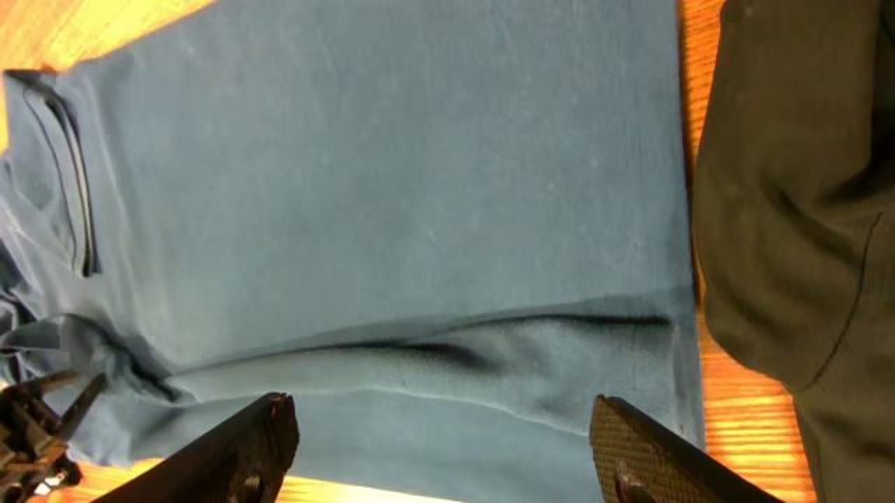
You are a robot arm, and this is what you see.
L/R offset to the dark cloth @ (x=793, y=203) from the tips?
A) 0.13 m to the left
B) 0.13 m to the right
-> B
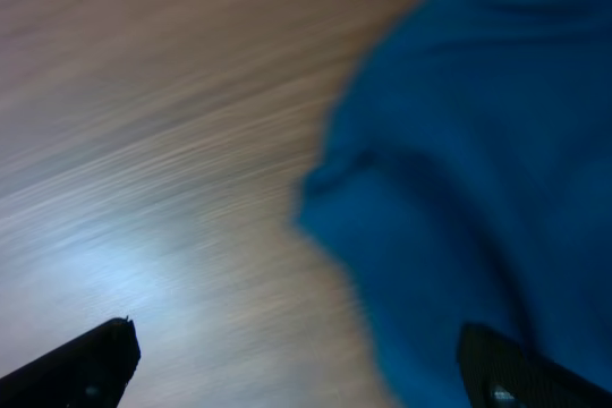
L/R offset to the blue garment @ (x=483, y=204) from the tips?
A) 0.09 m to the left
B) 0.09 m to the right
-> B
